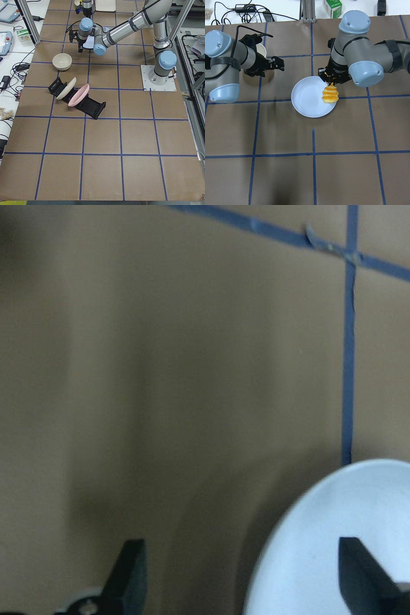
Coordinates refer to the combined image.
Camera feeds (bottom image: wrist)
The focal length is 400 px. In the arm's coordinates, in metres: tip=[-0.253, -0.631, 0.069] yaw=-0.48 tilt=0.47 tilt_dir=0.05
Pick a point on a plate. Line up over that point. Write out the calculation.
Plate: pixel (378, 537)
Going straight down, the gripper lands at: (186, 527)
Gap right in the image ≈ 0.143 m
Gap up in the image ≈ -0.019 m
Image right, in the arm's axes = (cos(yaw), sin(yaw)) = (cos(-0.48), sin(-0.48)) = (0.887, -0.462)
Image up, in the arm's axes = (-sin(yaw), cos(yaw)) = (0.462, 0.887)
Move = gap right · image right + gap up · image up = 0.143 · (0.887, -0.462) + (-0.019) · (0.462, 0.887) = (0.118, -0.083) m
Target = tip + move = (-0.253, -0.631) + (0.118, -0.083) = (-0.135, -0.714) m
Distance to move = √(0.118² + (-0.083)²) = 0.144 m
Lined up already (within 0.02 m)? 0.144 ≥ 0.02, so no
